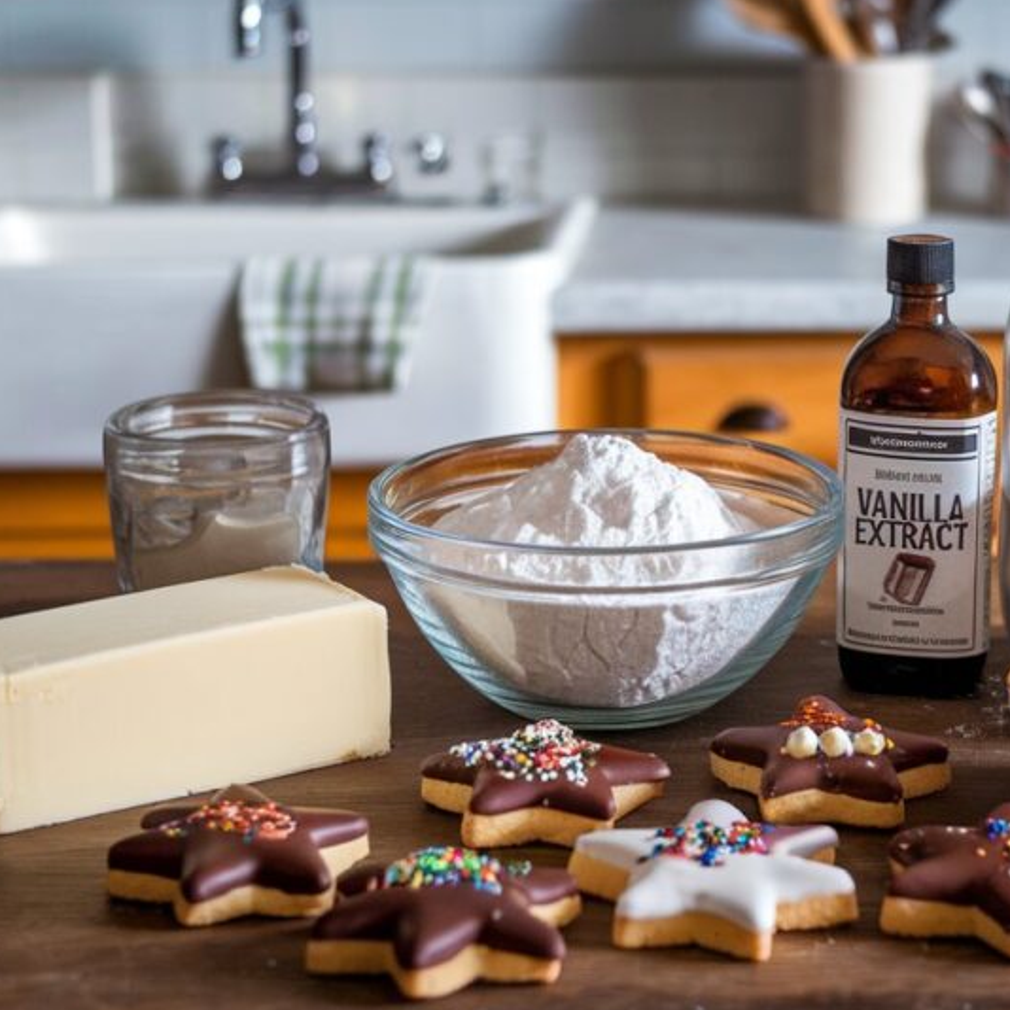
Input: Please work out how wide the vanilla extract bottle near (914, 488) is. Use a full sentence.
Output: The vanilla extract bottle near (914, 488) is approximately 4.7 cm in width.
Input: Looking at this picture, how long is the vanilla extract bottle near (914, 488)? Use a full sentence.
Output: Physically, the vanilla extract bottle near (914, 488) is about 14.3 cm in length.
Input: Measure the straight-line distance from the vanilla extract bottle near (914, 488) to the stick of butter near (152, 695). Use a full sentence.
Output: distance from the vanilla extract bottle near (914, 488) to the stick of butter near (152, 695) is roughly 24.4 cm
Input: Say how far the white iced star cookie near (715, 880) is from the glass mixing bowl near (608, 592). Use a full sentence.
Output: Between the white iced star cookie near (715, 880) and the glass mixing bowl near (608, 592), the distance is 13.5 cm.
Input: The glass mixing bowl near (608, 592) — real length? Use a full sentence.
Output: The physical length of the glass mixing bowl near (608, 592) comes to roughly 12.9 cm.
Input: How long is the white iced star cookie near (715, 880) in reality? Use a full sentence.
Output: Judging from the image, the white iced star cookie near (715, 880) is about 7.7 cm long.
